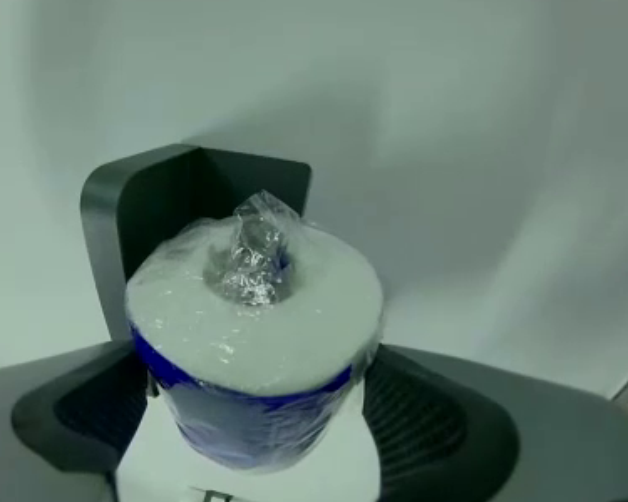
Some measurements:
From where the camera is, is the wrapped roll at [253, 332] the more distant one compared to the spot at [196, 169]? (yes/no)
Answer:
No.
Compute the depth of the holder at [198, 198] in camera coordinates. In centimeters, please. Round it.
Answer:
16 centimeters.
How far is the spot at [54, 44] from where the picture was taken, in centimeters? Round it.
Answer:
9 centimeters.
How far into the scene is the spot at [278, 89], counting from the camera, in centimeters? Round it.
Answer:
13 centimeters.
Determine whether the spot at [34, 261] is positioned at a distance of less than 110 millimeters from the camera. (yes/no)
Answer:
No.
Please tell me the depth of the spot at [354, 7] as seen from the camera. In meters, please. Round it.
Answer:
0.11 meters.
